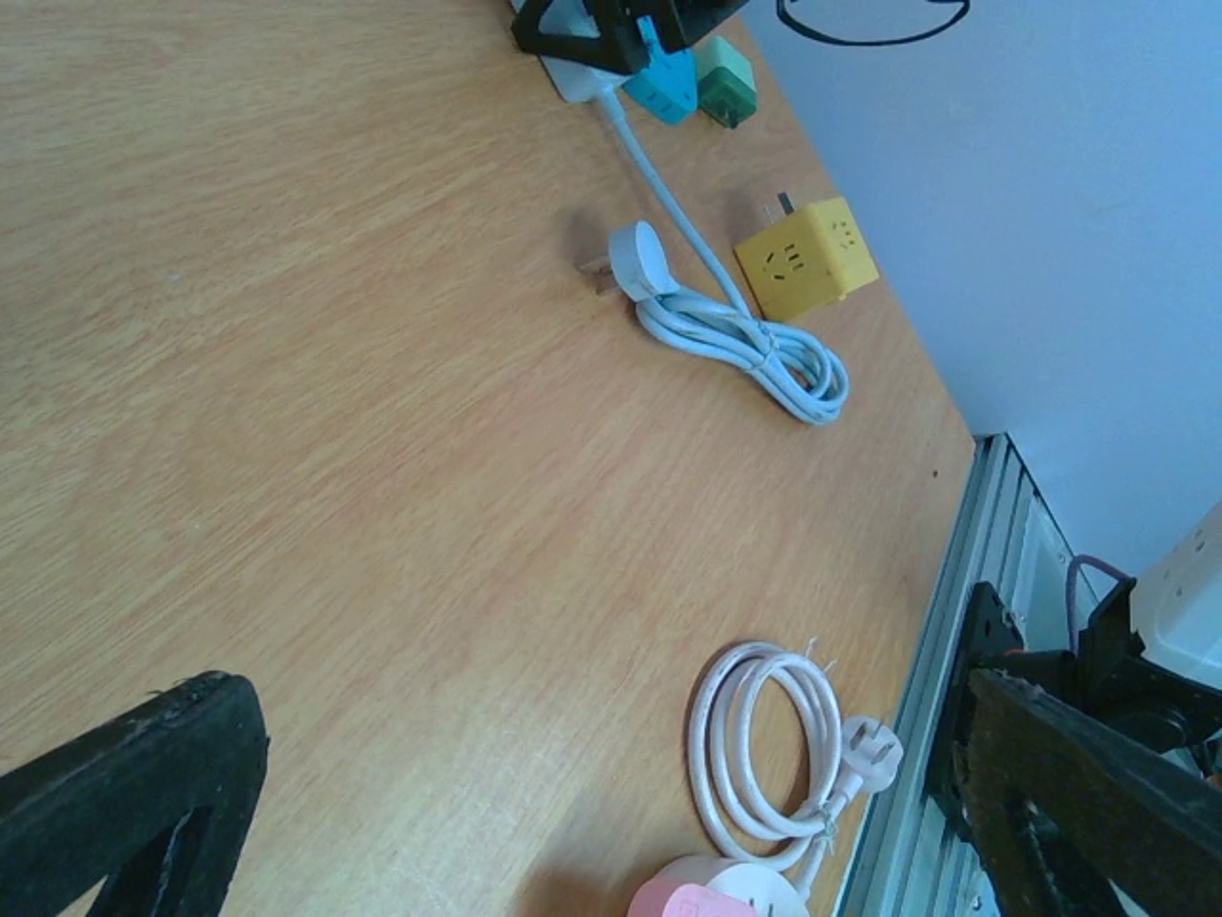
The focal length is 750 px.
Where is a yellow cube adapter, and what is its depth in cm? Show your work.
Pixel: (808, 258)
Edges: (747, 276), (857, 226)
Size in the image = sqrt((857 - 747)^2 + (276 - 226)^2) = 121 px
Real size ≈ 7.5 cm
Distance = focal length * real size / size in the image = 750 * 7.5 / 121 = 46.5 cm
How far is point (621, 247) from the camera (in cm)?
35.5
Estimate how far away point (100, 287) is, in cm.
22.4
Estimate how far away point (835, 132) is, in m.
0.655
